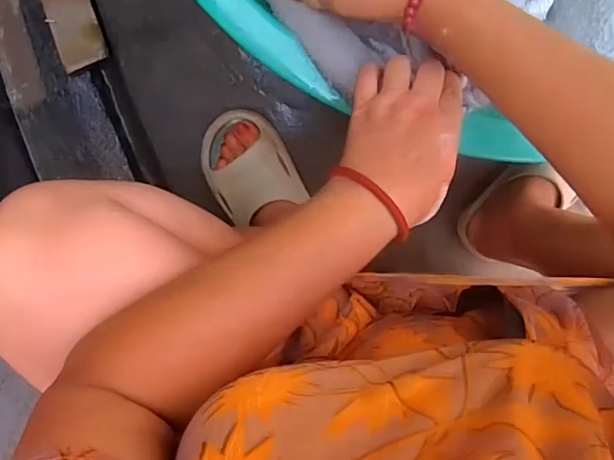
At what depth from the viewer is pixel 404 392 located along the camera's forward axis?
235 mm

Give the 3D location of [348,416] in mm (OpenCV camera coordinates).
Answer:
(18, 83, 224)

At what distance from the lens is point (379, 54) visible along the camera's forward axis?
0.436 meters

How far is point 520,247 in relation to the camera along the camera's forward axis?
1.877 ft

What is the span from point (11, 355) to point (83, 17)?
1.600 feet

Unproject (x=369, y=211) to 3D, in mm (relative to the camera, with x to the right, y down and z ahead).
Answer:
(40, -12, 338)

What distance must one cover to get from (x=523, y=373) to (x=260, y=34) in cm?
34.1

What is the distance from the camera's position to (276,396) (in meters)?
0.243

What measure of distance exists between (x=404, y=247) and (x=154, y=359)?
0.456 meters

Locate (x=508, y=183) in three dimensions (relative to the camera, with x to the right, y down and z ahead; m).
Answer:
(0.254, -0.060, 0.627)

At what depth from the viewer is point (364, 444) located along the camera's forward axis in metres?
0.207

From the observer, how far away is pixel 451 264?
2.432 ft

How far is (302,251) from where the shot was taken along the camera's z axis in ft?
1.069

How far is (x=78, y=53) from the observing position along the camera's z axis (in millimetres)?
624

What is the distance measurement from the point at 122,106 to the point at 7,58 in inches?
7.91

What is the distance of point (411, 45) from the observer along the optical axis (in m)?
0.423
